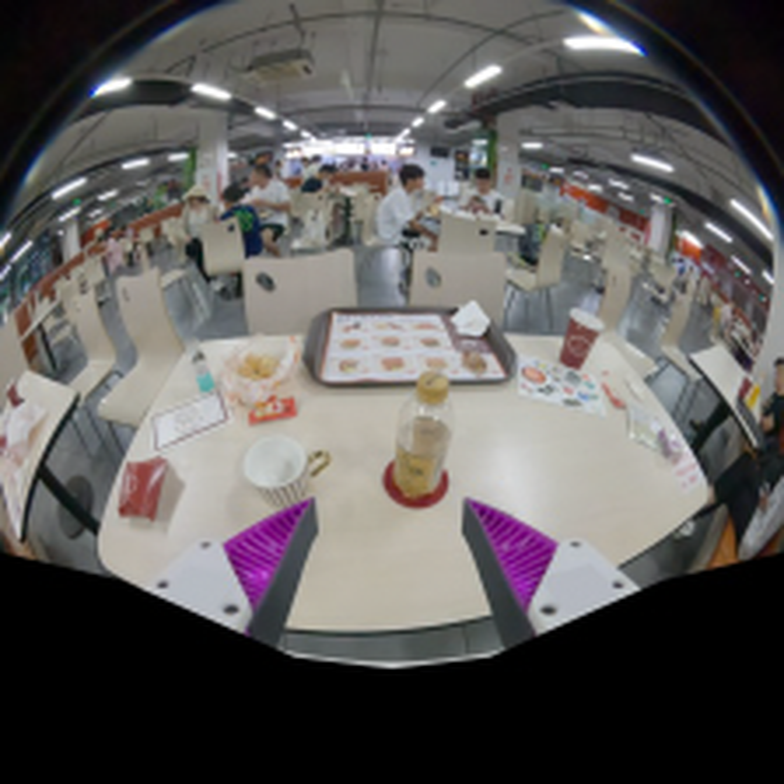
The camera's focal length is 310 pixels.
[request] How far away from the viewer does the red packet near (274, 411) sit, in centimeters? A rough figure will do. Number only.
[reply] 48
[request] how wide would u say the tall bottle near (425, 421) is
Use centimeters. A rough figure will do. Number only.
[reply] 5
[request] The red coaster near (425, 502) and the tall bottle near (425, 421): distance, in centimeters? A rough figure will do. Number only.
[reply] 15
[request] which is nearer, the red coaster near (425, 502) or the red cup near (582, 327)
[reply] red coaster
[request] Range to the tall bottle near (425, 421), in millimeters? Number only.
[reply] 291
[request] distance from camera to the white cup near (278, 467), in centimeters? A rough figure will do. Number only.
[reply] 39
